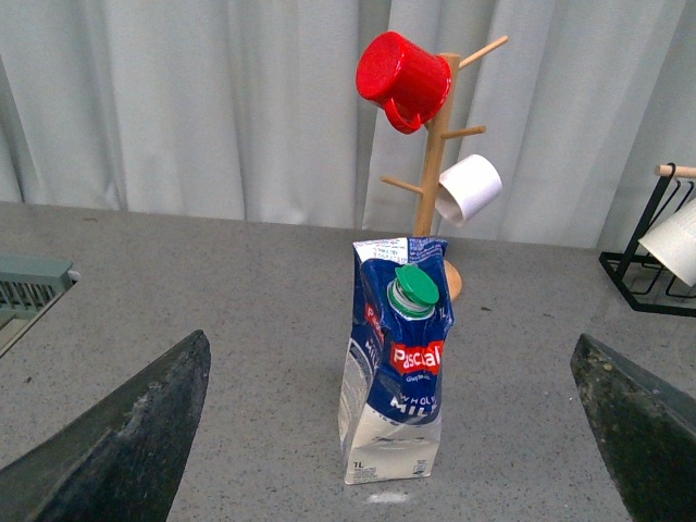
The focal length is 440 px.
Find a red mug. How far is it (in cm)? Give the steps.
Location: (399, 76)
Edge pixels: (360, 61), (441, 105)
Size in the image = sqrt((441 - 360)^2 + (105 - 61)^2) = 92 px
True size: about 9.2 cm
Depth = focal length * true size / size in the image = 440 * 9.2 / 92 = 44.0 cm
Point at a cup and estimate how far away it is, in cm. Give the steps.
Location: (470, 184)
Edge pixels: (439, 211), (492, 164)
Size in the image = sqrt((492 - 439)^2 + (211 - 164)^2) = 71 px
True size: about 8.7 cm
Depth = focal length * true size / size in the image = 440 * 8.7 / 71 = 53.9 cm
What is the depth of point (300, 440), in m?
0.39
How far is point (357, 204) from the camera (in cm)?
70.9
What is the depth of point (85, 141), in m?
0.69
